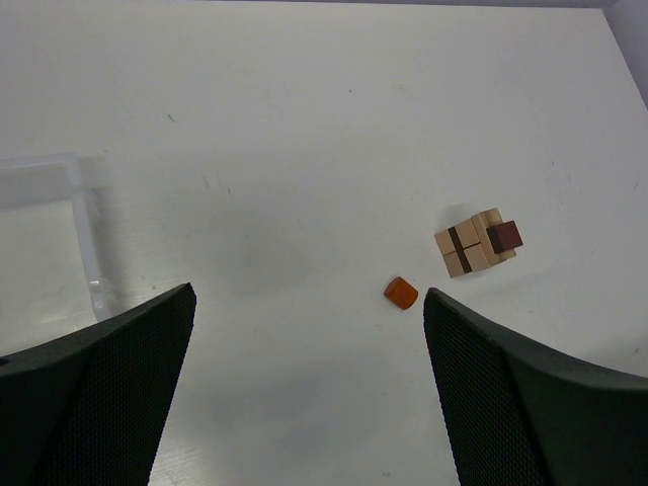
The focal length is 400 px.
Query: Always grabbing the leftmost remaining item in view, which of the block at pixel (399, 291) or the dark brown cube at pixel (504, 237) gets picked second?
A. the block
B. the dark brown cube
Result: B
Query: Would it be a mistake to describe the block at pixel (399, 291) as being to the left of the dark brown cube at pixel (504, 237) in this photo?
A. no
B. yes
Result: A
